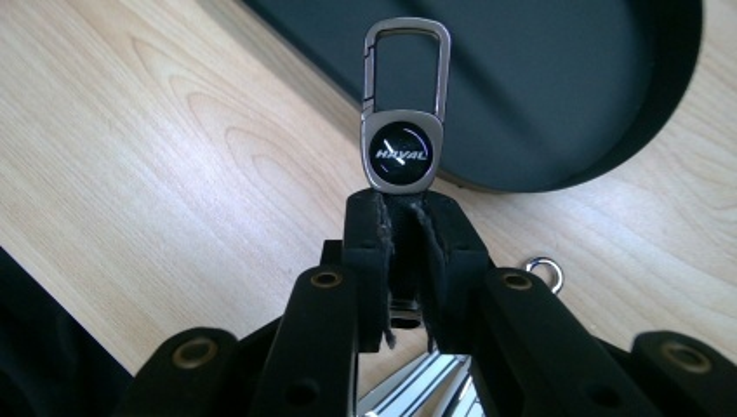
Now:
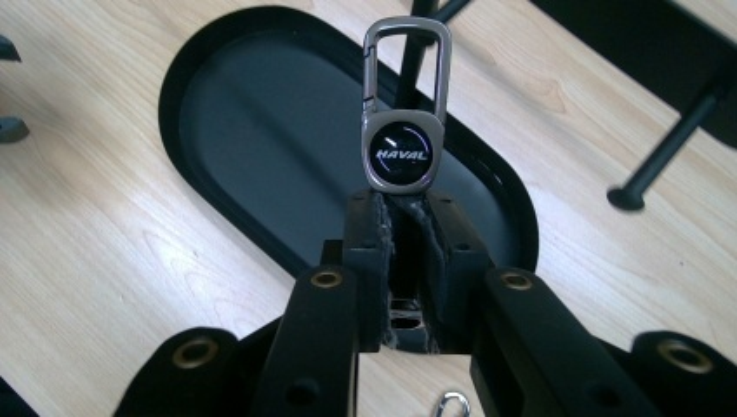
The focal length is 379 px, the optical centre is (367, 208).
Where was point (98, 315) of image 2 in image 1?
[80, 146]
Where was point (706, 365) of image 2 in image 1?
on the gripper
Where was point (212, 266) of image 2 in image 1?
[223, 85]
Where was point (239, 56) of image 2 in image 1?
out of view
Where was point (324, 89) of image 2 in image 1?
out of view
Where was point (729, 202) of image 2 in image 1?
out of view
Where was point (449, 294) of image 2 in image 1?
on the gripper
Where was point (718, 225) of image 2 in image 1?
out of view
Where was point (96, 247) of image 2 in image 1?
[72, 59]
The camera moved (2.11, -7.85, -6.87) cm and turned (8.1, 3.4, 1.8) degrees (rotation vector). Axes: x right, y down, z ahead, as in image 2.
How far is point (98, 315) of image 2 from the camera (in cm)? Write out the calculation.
In image 1: (80, 146)
Lens distortion: small
Without the rotation = (80, 146) rotated by (-8.1, -3.4, -1.8) degrees = (46, 208)
Shift in y = 208 − 315 = -107 px
Pixels from centre = 208 − 208 = 0 px
Depth = (focal length × move down − pixels from centre × move ahead) / shift = (379 × (-7.85) − 0 × (-6.87)) / (-107) = (-2975.15 − 0) / (-107) = -2975.15 / (-107) = 27.8 cm
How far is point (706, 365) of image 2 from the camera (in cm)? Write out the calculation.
In image 1: it moves with the camera, so can't triangulate
Depth ≈ 5.5 cm
